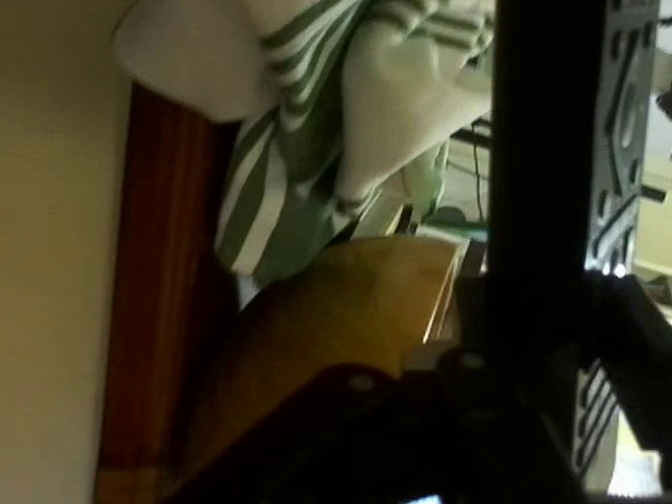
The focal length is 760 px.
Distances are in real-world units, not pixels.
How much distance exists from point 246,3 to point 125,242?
0.554 ft

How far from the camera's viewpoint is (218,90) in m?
0.328

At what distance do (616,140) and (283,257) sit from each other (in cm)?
29.7

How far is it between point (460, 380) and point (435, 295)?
11.60 inches

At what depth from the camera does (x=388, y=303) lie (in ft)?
1.340

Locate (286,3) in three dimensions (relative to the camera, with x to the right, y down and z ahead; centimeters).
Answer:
(-1.8, -9.3, 28.5)

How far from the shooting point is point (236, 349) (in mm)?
448

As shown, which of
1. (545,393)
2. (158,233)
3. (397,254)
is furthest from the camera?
(397,254)

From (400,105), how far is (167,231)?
13.9 centimetres

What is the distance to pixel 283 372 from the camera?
40.1cm

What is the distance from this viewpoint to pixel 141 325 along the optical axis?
43.4 centimetres

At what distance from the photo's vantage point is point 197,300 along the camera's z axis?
17.21 inches

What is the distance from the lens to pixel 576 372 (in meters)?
0.148

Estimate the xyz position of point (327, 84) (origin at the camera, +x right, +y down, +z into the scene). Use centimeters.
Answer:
(-0.3, -7.6, 34.4)

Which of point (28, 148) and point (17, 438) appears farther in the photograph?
point (17, 438)

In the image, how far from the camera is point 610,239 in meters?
0.149

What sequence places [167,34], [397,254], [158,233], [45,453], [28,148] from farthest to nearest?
[45,453], [28,148], [397,254], [158,233], [167,34]

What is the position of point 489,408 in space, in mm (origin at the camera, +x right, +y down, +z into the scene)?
(22, 22, 107)

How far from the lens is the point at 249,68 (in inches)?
12.44

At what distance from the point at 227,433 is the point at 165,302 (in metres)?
0.078

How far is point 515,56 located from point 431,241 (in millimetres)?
325

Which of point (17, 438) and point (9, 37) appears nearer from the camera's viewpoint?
point (9, 37)
